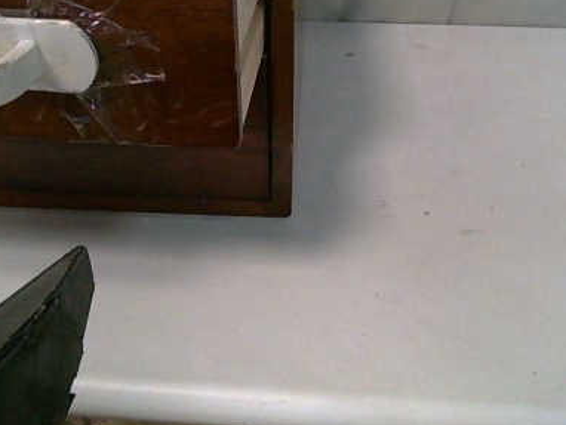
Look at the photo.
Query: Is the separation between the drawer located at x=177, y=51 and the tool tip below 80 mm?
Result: No
